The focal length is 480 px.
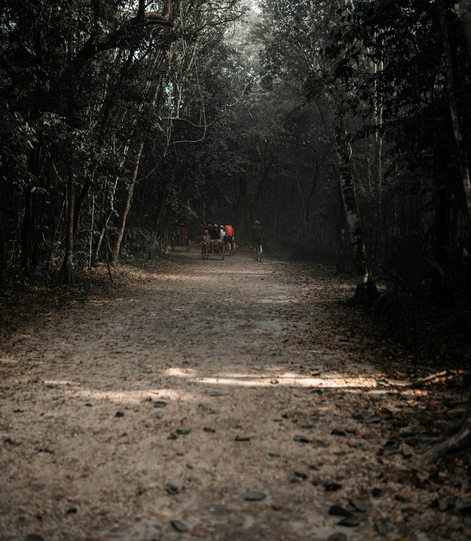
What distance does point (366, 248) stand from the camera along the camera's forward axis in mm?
19234

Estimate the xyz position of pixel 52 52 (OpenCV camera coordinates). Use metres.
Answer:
(-4.29, -5.10, 11.26)

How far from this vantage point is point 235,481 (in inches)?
137

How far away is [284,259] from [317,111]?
8.60 metres

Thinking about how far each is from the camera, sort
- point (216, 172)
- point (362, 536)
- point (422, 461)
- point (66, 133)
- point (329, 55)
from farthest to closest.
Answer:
point (216, 172), point (66, 133), point (329, 55), point (422, 461), point (362, 536)

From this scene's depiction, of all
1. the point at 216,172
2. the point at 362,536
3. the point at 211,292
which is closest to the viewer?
the point at 362,536

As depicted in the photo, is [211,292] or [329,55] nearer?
[329,55]

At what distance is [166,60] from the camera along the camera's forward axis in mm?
15812

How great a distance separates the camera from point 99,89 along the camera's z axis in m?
12.7

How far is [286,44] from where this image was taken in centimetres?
2156

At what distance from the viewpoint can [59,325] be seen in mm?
8680

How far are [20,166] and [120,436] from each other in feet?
20.9

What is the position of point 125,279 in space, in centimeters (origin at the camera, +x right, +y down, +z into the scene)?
(-342, 28, 1492)

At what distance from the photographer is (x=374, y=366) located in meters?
6.38

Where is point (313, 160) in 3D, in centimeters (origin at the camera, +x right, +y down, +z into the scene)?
(462, -650, 2839)

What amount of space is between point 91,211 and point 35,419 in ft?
37.0

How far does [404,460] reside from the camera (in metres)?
3.74

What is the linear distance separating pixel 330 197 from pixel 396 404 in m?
26.0

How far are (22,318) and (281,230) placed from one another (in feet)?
94.7

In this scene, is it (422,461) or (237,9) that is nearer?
(422,461)

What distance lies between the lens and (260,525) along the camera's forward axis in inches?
117

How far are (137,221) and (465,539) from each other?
19.4 metres

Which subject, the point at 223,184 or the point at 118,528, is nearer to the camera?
the point at 118,528
